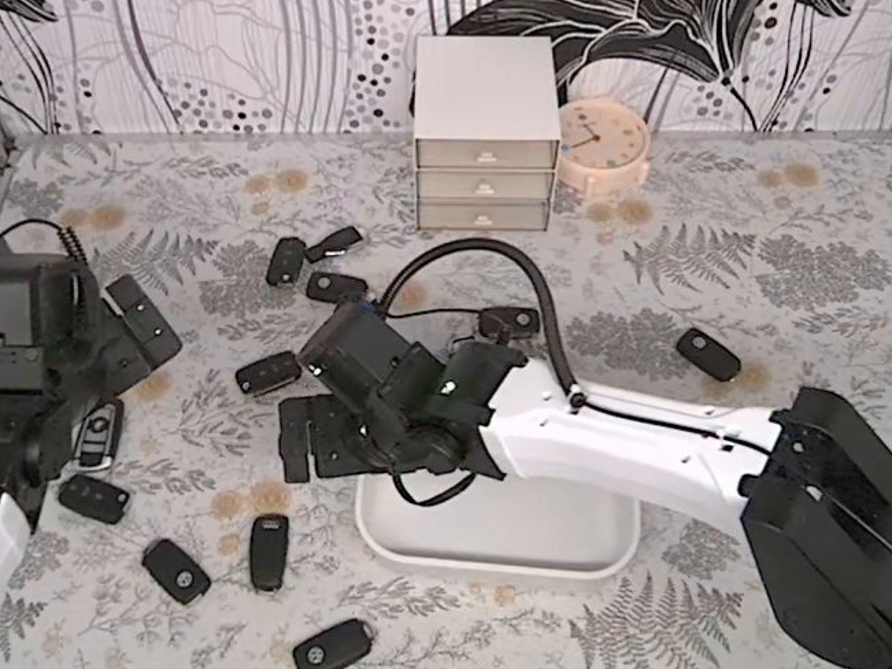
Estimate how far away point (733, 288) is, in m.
1.09
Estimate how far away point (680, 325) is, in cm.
105.6
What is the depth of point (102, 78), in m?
1.20
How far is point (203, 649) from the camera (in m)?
0.85
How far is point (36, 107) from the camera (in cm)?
123.9
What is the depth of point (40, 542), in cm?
91.4
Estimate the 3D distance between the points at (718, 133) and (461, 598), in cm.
68.4
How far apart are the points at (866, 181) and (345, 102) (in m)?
0.63
